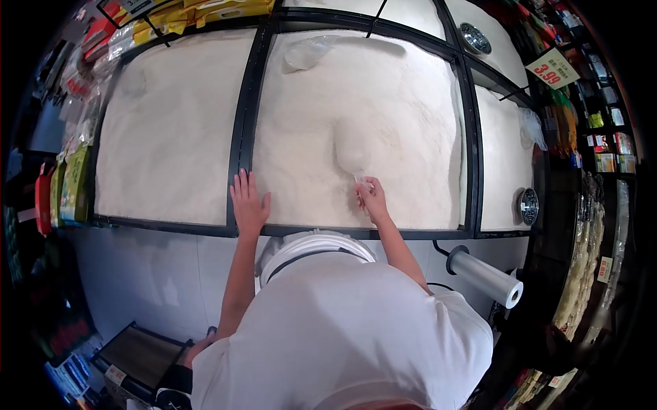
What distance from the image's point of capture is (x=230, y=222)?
559mm

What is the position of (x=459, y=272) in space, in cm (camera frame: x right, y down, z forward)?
(48.9, 21.8, 64.1)

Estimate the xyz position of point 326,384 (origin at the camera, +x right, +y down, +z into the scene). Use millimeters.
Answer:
(0, 152, 141)

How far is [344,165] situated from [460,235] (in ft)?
1.592

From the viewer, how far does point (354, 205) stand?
0.662 meters

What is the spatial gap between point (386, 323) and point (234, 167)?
532mm

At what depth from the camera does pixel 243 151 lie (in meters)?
0.548

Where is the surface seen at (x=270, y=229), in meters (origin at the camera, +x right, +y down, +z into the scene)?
(-0.158, 0.047, 0.584)

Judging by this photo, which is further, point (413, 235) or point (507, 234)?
point (507, 234)

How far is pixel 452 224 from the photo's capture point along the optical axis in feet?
2.395

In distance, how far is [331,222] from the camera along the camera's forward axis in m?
0.642

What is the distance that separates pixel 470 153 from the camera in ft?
2.125

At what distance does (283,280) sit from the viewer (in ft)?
0.850

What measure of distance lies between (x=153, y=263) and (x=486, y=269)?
8.166 feet

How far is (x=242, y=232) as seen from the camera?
0.507m

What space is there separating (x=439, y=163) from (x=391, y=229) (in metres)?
0.403

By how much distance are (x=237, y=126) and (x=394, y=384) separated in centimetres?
65.7

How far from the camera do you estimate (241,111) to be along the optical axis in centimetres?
53.5

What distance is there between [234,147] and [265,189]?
0.160 m
